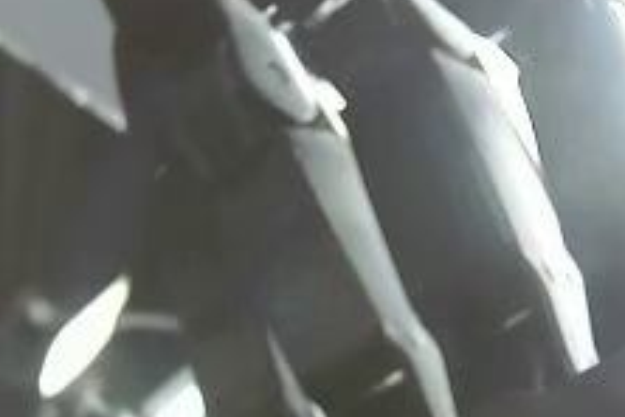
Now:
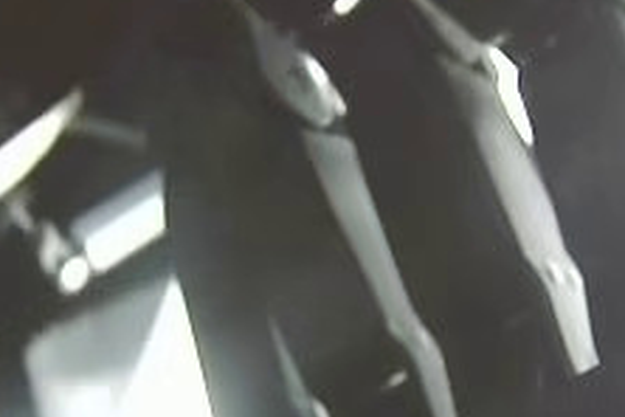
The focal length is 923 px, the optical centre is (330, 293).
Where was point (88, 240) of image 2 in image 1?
[157, 416]
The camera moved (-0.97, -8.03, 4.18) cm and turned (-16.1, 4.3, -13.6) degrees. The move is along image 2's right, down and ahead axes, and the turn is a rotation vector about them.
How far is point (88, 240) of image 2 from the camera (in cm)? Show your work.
Same point in image 1: (157, 416)
Lens distortion: small
Without the rotation = (157, 416) rotated by (16.1, -4.3, 13.6) degrees = (89, 103)
Disparity in y = 103 − 240 = -137 px
Pixels from centre = 103 − 293 = -190 px
Depth = (focal length × move down − pixels from centre × move ahead) / disparity = (923 × (-8.03) − (-190) × 4.18) / (-137) = (-7411.69 − (-794.2)) / (-137) = -6617.49 / (-137) = 48.3 cm
